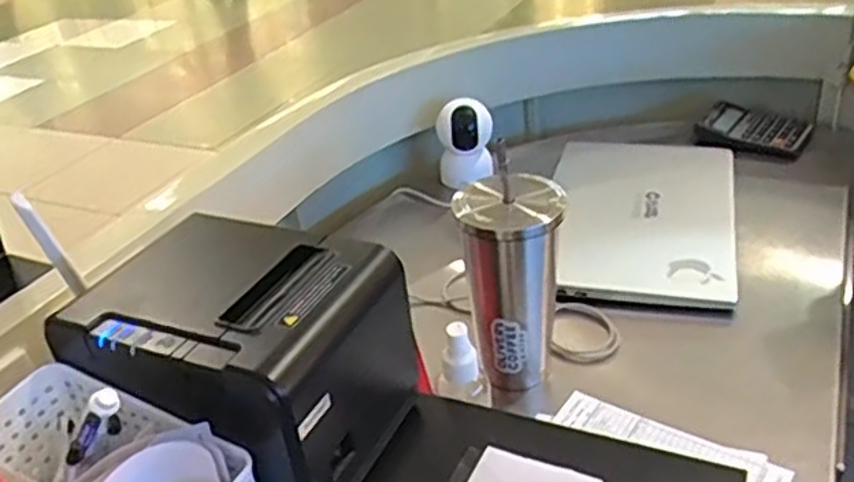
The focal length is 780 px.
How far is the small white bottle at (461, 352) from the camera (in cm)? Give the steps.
Edges: (454, 321), (464, 384)
Real span ≈ 4.7 cm
Span in pixels = √((464 − 454)² + (384 − 321)²) = 64 px
Depth = focal length × real span / span in pixels = 780 × 4.7 / 64 = 57.3 cm
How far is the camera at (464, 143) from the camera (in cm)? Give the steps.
Edges: (461, 97), (469, 184)
Real span ≈ 11.4 cm
Span in pixels = √((469 − 461)² + (184 − 97)²) = 87 px
Depth = focal length × real span / span in pixels = 780 × 11.4 / 87 = 102.2 cm
